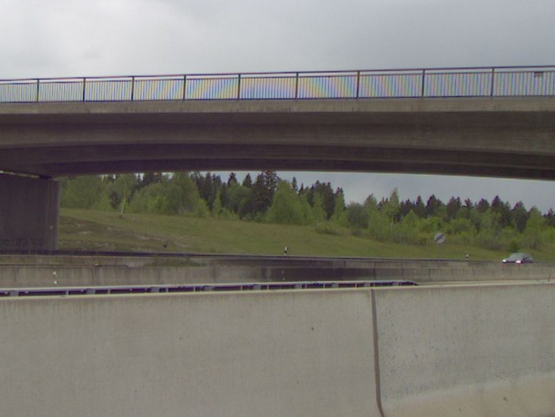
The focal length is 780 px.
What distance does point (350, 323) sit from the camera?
18.5 ft

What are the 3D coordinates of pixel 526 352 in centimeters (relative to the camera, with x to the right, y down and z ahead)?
(213, 122, 730)

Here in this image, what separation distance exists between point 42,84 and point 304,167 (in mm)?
16158

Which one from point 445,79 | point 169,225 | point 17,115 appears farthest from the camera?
point 169,225

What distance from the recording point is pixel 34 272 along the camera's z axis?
2566 centimetres

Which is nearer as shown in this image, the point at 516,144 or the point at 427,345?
the point at 427,345

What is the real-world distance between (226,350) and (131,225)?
66374mm

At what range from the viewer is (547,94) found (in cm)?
3156

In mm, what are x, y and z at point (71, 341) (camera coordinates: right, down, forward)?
(-1091, 675, 4022)

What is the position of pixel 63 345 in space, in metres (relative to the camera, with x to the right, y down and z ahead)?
(-1.12, 0.69, 3.96)

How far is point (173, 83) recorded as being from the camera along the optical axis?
115ft

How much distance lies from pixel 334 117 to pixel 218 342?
3002 centimetres

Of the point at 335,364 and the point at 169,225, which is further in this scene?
the point at 169,225

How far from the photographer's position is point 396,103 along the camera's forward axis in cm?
3252

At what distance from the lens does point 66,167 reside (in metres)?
49.2

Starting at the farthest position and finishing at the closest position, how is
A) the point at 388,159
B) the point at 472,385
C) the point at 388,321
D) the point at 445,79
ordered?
1. the point at 388,159
2. the point at 445,79
3. the point at 472,385
4. the point at 388,321

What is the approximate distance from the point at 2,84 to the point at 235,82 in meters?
11.9

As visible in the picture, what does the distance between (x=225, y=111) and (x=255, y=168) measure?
41.7 ft

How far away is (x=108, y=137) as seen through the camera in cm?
3749

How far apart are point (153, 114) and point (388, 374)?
30.8 meters

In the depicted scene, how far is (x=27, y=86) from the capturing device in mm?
36444

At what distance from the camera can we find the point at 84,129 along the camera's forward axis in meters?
37.8

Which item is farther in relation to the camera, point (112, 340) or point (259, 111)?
point (259, 111)
